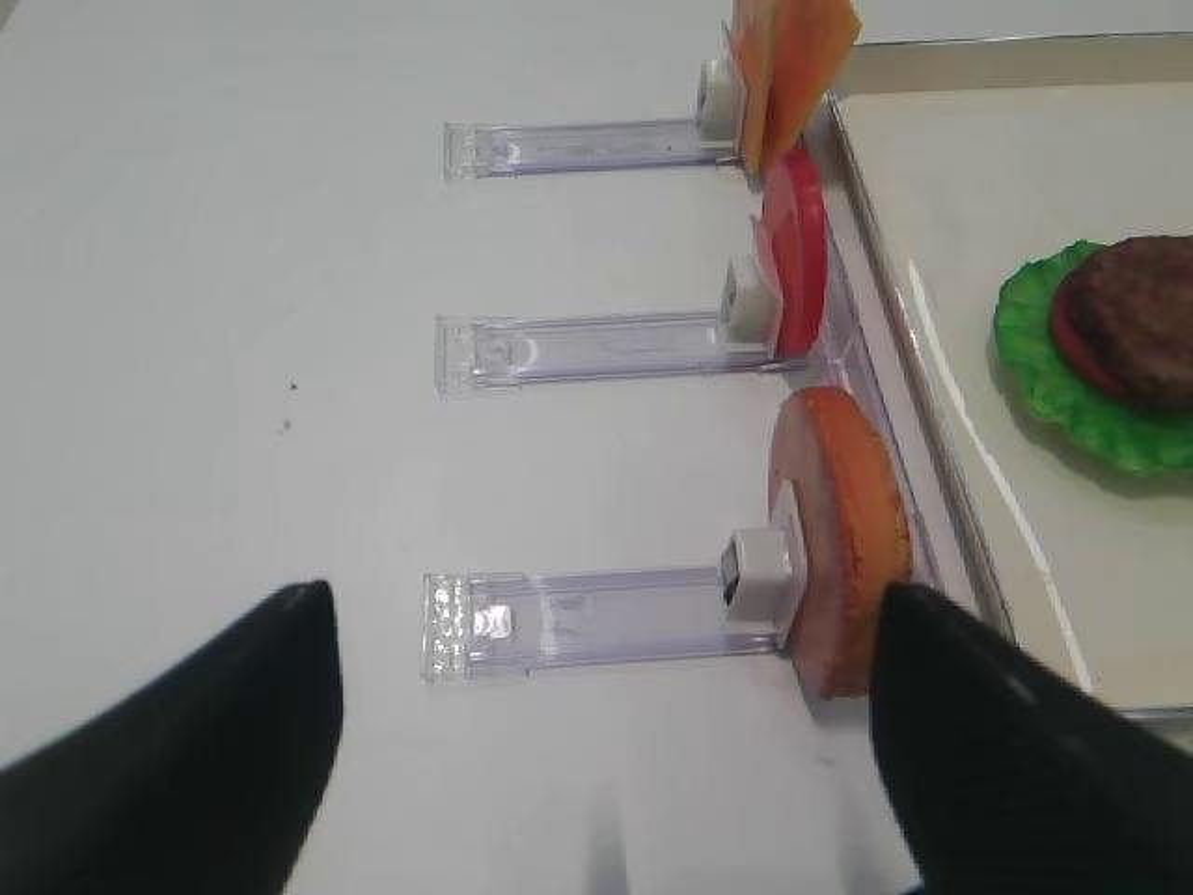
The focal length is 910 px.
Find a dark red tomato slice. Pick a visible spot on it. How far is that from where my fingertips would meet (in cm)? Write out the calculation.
Where the fingertips would meet: pixel (606, 616), depth ≈ 12.1 cm
Dark red tomato slice: pixel (1078, 358), depth ≈ 35.9 cm
Ahead = object depth - fingertip depth = 35.9 - 12.1 = 23.8 cm
Right of the fingertips ≈ 18.6 cm
Down from the fingertips ≈ -4.6 cm
Distance = √(ahead² + right² + down²) = √(23.8² + 18.6² + (-4.6)²) = 30.6 cm
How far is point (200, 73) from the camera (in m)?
0.526
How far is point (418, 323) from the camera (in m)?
0.411
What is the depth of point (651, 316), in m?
0.414
